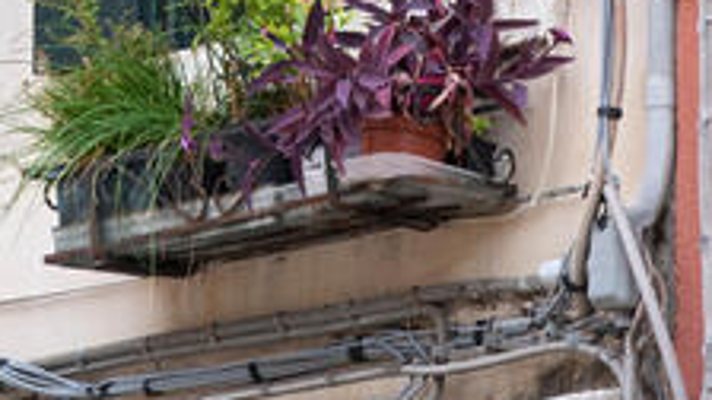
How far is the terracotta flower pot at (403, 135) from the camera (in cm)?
1002.3
